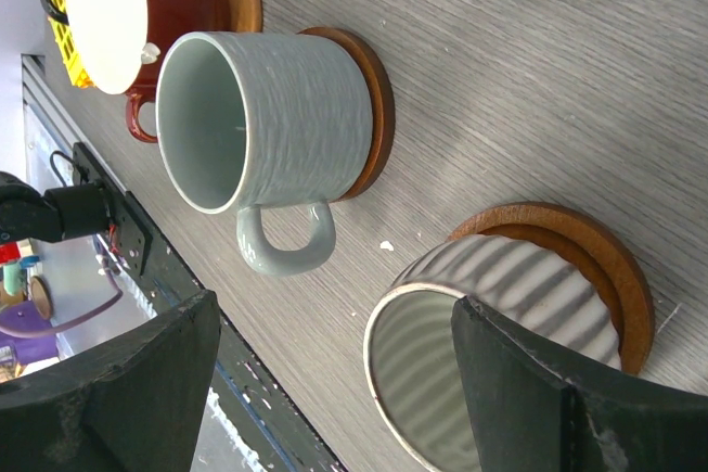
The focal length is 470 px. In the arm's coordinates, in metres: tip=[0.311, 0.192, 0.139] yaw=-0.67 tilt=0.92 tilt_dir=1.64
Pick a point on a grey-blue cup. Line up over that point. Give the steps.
Grey-blue cup: pixel (262, 99)
Where the gripper would land: (423, 266)
Offset right in the image ≈ -0.083 m
Offset up in the image ≈ 0.067 m
Image right, in the arm's axes = (cos(yaw), sin(yaw)) = (cos(-0.67), sin(-0.67)) = (0.784, -0.621)
Image up, in the arm's axes = (-sin(yaw), cos(yaw)) = (0.621, 0.784)
Move = offset right * image right + offset up * image up = -0.083 * (0.784, -0.621) + 0.067 * (0.621, 0.784) = (-0.023, 0.104) m
New position = tip + move = (0.311, 0.192) + (-0.023, 0.104) = (0.288, 0.296) m
Length of the move = sqrt((-0.023)^2 + 0.104^2) = 0.107 m
Lined up before moving (within 0.02 m)? 0.107 >= 0.02, so no
